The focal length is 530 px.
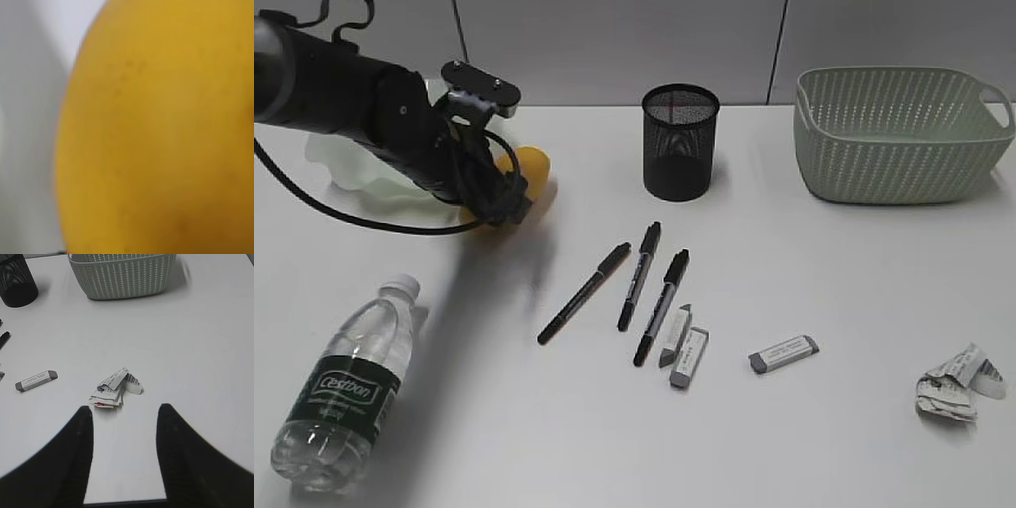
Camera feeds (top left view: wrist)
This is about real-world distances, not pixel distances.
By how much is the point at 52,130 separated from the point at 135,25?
0.253ft

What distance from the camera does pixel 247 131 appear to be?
83mm

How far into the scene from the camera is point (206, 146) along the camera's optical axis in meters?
0.083

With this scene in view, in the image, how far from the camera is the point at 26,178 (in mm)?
165

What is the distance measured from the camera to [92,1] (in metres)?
0.175

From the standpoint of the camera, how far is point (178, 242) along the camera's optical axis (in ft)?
0.273

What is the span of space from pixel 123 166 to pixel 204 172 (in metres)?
0.014

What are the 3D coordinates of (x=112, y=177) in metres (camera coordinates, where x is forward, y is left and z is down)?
(0.089, 0.002, 0.008)

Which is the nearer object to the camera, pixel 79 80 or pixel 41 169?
pixel 79 80

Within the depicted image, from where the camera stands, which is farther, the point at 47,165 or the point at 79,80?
the point at 47,165

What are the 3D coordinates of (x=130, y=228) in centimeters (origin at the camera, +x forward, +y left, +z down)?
(8.7, -0.1, 1.7)

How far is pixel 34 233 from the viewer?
160mm

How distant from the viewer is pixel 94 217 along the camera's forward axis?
0.302 ft

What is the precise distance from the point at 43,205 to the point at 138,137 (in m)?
0.082

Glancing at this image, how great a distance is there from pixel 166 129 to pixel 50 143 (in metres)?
0.085

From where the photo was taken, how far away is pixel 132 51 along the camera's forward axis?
93 millimetres

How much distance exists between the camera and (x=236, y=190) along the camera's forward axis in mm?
82

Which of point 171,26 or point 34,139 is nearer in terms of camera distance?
point 171,26

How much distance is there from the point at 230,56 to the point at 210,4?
0.44 inches

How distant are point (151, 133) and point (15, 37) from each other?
0.336ft

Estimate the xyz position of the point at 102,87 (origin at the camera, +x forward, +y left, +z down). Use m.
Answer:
(0.095, 0.004, -0.007)
